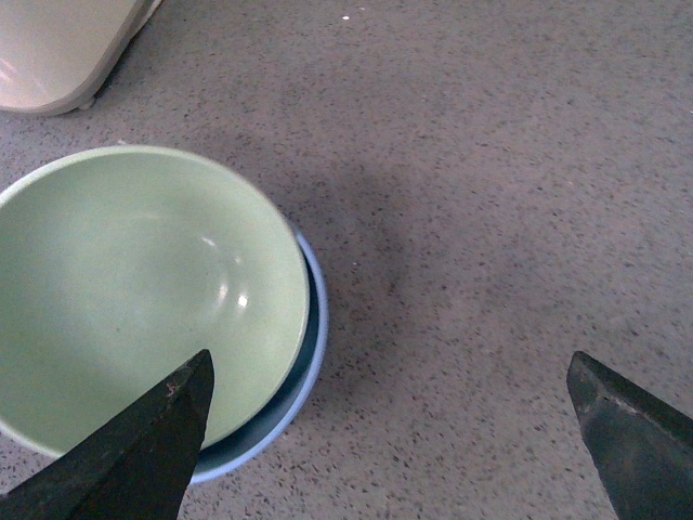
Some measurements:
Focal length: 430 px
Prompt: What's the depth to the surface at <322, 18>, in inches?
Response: 12.6

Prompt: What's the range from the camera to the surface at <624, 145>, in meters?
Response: 0.263

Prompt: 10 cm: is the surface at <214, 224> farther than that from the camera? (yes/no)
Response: Yes

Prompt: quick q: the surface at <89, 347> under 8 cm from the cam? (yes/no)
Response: No

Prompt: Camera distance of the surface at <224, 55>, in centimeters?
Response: 31.9

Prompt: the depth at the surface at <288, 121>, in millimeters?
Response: 295

